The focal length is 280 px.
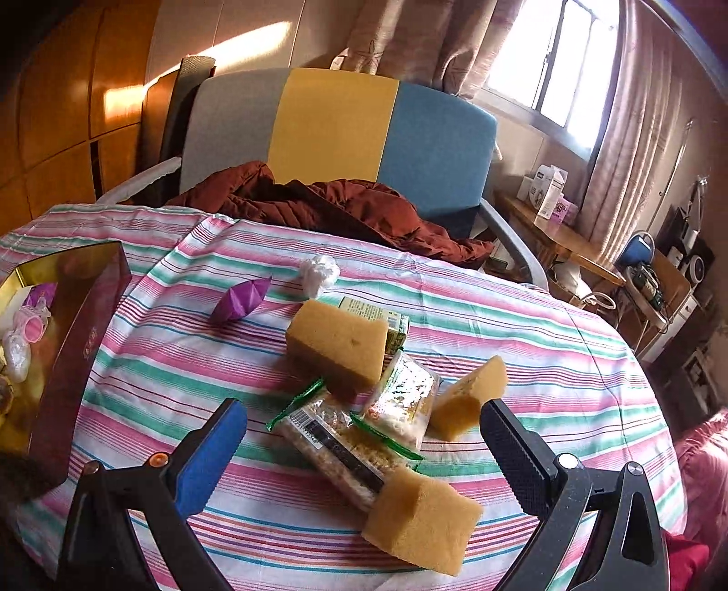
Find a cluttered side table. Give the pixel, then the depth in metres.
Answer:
(559,236), 0.816 metres

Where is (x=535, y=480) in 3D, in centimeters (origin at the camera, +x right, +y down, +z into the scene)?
(5.2, 4.9, 6.2)

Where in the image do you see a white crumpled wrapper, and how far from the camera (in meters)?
(321, 270), 0.296 meters

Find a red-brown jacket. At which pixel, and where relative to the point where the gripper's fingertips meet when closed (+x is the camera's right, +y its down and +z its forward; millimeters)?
(346,209), offset (-34, -249, 388)

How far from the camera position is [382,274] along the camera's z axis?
380mm

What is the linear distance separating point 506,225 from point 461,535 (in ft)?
2.84

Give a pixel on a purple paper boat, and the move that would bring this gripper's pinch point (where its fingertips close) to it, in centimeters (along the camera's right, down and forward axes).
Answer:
[241,300], offset (-11.3, -5.3, 11.1)

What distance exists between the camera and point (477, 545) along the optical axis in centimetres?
14.7

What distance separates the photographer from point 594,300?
84.5cm

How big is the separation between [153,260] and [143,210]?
0.712 feet

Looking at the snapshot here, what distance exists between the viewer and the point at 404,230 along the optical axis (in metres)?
0.54

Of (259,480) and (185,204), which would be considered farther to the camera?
(185,204)

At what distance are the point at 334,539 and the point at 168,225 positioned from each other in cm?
49.2

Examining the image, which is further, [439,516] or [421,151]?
[421,151]

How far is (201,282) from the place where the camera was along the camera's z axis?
29.0 cm

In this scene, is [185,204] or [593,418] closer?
[593,418]

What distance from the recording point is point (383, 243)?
0.48m

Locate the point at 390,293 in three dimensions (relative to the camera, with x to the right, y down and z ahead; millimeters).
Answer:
(35, -31, 353)

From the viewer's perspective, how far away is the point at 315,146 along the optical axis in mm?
783

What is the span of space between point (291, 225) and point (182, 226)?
0.21m

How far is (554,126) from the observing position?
2.904 ft

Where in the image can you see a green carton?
(377, 313)
